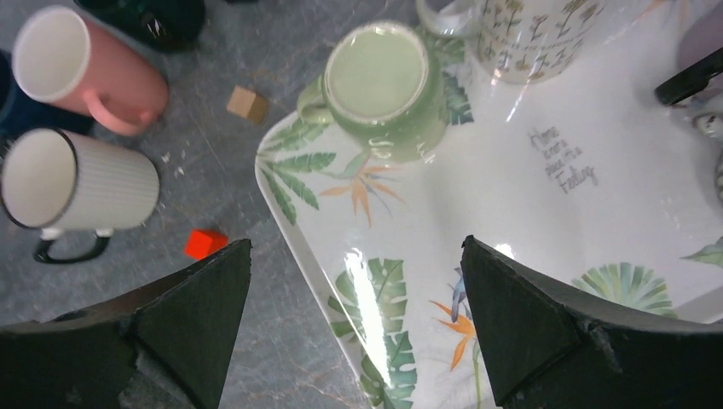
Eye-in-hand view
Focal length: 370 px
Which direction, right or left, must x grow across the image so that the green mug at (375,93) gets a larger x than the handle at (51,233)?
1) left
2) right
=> 2
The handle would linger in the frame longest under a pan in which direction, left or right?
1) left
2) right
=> 1
